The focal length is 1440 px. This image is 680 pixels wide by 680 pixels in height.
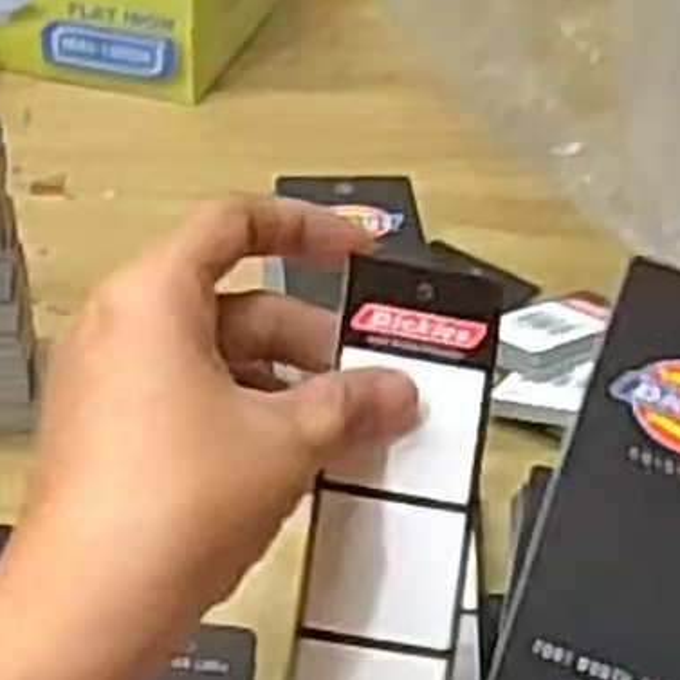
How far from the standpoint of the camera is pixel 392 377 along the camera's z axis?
12.90 inches

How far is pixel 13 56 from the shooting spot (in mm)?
651

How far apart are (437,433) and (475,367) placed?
1.8 centimetres

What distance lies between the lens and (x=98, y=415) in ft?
0.91

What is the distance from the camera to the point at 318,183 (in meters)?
0.53

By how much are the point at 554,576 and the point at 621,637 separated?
0.064 feet

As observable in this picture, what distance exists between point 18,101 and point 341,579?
1.225 feet

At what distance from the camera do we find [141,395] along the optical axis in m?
0.28

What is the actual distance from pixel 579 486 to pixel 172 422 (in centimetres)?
10.8

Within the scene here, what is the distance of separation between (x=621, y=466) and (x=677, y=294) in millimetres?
44

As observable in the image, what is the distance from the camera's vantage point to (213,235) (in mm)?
310

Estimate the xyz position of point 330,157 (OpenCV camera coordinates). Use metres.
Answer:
(-0.004, -0.077, 0.615)

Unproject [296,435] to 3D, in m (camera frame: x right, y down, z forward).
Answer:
(-0.009, 0.020, 0.297)

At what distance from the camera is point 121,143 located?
61.7 cm

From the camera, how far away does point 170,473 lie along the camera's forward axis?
0.27m

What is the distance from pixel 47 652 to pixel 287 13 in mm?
501

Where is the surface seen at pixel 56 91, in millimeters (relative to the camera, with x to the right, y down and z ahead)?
(-129, -114, 646)

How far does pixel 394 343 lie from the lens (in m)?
0.34
